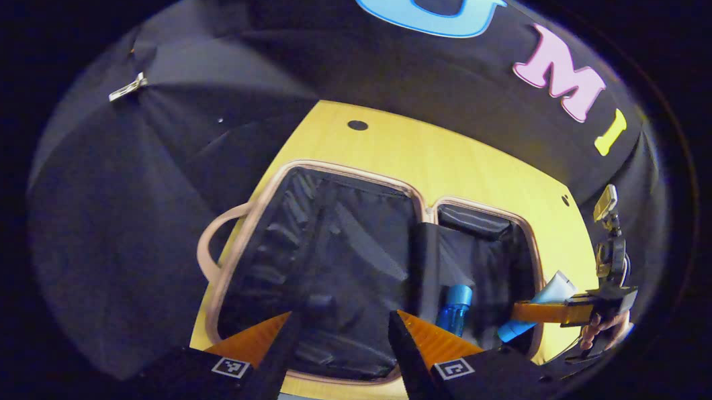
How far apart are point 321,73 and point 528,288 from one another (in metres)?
0.719

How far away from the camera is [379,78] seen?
48.9 centimetres

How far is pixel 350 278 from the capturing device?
0.802 ft

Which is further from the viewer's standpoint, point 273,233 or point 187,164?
point 187,164

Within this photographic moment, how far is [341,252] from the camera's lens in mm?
265

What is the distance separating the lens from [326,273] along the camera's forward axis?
244 millimetres

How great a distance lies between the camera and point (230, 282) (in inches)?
7.97

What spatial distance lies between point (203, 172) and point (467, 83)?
28.64 inches

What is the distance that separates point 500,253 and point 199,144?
0.724 m

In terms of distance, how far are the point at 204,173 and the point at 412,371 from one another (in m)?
0.614

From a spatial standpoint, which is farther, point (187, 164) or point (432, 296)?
point (187, 164)

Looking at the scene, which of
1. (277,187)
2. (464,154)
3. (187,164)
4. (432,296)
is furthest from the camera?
(464,154)

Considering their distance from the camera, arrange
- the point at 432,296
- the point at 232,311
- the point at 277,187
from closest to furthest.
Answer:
the point at 232,311, the point at 432,296, the point at 277,187

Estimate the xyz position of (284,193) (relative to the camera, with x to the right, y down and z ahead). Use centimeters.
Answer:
(-9.9, -1.1, 29.3)

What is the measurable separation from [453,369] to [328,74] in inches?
25.89

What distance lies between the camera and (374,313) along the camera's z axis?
21.8cm

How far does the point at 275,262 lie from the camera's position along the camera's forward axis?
0.240m

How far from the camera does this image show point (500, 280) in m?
0.292

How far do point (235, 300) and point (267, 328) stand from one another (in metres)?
0.135

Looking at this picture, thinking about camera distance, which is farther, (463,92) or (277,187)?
(463,92)

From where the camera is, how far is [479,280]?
11.34 inches

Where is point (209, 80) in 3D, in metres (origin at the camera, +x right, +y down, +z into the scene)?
(-0.342, -0.342, 0.350)

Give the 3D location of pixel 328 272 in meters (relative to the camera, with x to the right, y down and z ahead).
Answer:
(-0.033, 0.097, 0.246)
